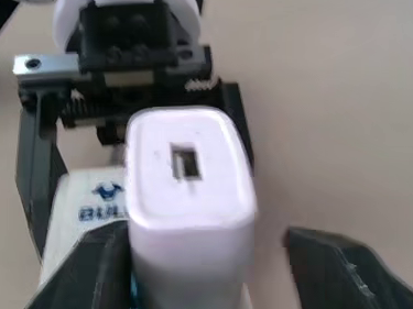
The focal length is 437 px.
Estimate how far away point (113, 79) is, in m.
0.172
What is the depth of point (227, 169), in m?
0.092
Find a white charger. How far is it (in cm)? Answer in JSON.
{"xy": [190, 229], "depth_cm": 7.7}
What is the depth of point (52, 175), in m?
0.161
